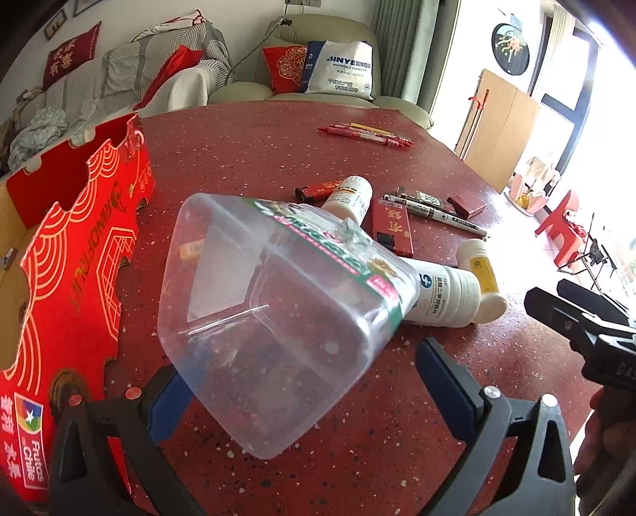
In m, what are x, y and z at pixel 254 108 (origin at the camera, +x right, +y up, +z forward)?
(-0.120, 0.345, 0.423)

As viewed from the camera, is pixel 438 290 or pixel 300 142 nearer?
pixel 438 290

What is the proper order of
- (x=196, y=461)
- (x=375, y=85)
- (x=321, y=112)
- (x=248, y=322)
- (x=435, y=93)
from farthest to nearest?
1. (x=375, y=85)
2. (x=435, y=93)
3. (x=321, y=112)
4. (x=196, y=461)
5. (x=248, y=322)

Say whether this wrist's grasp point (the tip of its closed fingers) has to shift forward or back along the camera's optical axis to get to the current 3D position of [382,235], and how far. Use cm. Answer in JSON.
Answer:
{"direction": "forward", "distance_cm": 5.5}

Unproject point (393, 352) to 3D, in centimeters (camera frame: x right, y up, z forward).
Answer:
(5.0, -5.0, 13.7)

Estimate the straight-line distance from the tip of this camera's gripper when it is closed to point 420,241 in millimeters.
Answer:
136

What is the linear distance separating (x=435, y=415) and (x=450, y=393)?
59 millimetres

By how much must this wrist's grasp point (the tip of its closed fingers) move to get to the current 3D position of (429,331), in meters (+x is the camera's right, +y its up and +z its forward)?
(0.080, -0.006, 0.017)

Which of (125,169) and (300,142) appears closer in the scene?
(125,169)

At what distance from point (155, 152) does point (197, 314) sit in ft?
1.123

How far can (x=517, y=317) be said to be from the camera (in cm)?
16.0

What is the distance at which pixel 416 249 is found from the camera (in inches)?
7.71

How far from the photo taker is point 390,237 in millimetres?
184

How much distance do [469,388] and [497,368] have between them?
0.106 m

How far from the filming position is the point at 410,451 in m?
0.098

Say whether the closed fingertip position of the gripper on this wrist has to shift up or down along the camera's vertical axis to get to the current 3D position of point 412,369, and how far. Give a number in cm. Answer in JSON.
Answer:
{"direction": "down", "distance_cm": 2.5}

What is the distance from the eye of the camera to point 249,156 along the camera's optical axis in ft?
0.883

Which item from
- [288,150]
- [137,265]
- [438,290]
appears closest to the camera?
[438,290]

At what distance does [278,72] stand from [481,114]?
1160 millimetres

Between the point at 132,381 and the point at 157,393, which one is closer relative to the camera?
the point at 157,393

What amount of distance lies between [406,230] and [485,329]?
106 mm

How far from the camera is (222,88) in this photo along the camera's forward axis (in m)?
0.771

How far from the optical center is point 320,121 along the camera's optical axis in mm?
387

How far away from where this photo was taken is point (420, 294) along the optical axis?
0.124 meters

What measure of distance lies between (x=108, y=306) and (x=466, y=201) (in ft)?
1.193

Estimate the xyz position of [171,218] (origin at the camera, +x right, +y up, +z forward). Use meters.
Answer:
(-0.125, 0.047, 0.189)

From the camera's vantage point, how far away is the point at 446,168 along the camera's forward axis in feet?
1.085
